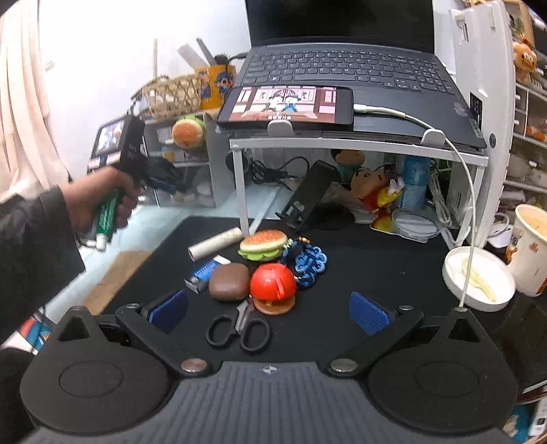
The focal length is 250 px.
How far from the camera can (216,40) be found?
1.399ft

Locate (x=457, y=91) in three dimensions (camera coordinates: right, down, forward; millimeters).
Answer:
(283, -212, 261)

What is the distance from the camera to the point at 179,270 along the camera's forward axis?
0.323 meters

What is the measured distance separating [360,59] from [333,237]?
287 millimetres

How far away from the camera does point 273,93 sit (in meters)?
0.291

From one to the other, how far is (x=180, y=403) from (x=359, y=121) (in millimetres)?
298

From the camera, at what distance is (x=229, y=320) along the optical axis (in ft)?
0.807

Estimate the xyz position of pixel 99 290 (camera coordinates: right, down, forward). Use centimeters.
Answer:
(-24.1, 8.2, 29.3)

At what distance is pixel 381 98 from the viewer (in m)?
0.272

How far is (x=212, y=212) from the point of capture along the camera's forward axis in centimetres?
46.7

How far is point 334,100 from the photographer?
0.269m

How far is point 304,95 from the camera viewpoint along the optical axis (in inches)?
11.08

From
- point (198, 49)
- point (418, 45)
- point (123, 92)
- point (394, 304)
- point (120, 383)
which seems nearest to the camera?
point (120, 383)

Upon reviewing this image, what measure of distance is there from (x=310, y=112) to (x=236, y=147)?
9.9 centimetres

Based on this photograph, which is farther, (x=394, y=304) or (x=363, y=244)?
(x=363, y=244)

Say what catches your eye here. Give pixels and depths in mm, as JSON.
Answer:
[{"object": "toy hamburger", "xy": [263, 244], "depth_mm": 308}, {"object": "blue packet", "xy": [201, 274], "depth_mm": 298}, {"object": "brown oval case", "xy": [228, 281], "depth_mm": 269}, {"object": "red ball-shaped case", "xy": [272, 281], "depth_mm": 243}, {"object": "pale roll", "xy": [216, 243], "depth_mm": 348}, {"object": "blue knotted charm", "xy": [308, 263], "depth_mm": 298}]

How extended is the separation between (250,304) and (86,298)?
0.239m

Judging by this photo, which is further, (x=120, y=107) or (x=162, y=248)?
(x=120, y=107)
